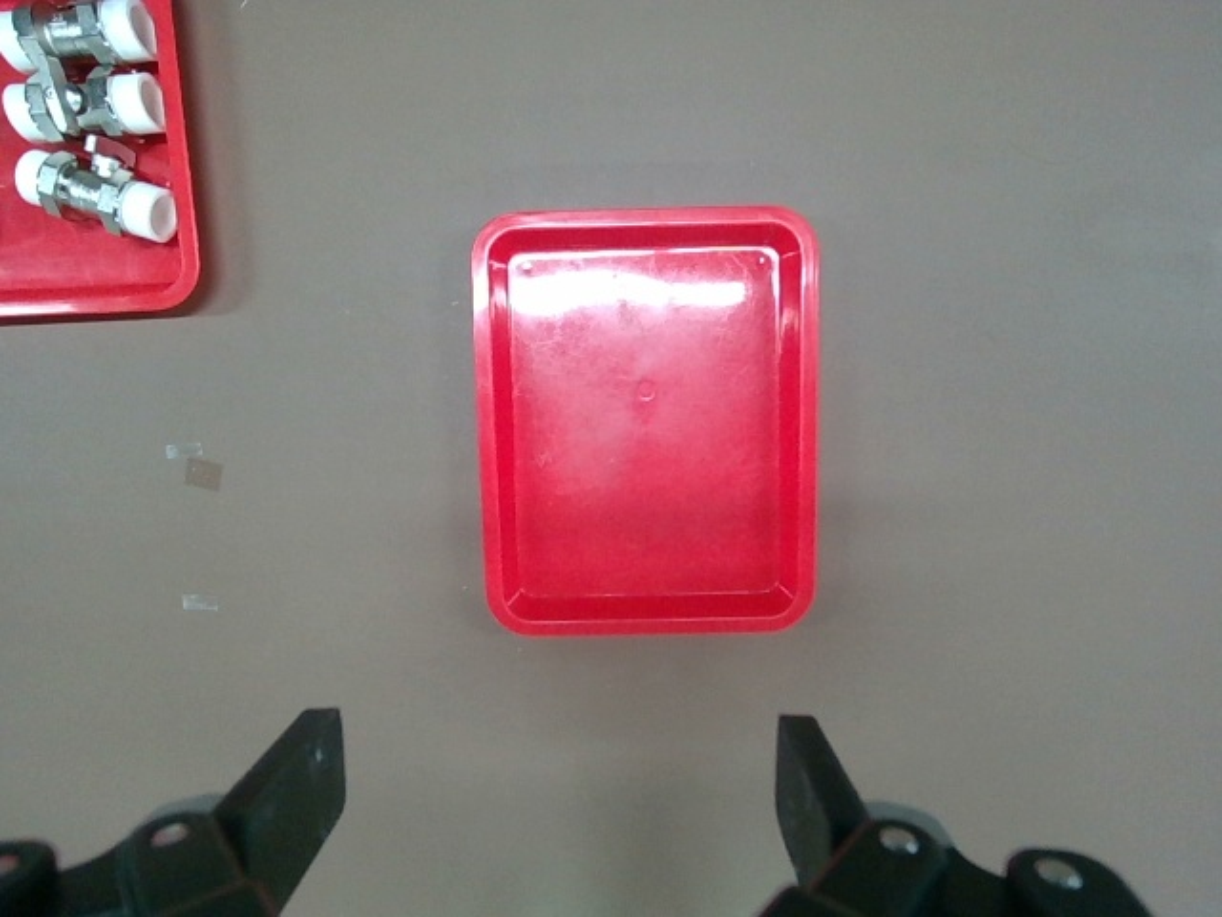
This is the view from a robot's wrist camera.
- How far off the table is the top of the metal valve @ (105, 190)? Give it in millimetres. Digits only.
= 51
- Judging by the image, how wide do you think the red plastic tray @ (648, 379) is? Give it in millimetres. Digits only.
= 260
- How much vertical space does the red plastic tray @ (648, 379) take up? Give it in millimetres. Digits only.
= 32
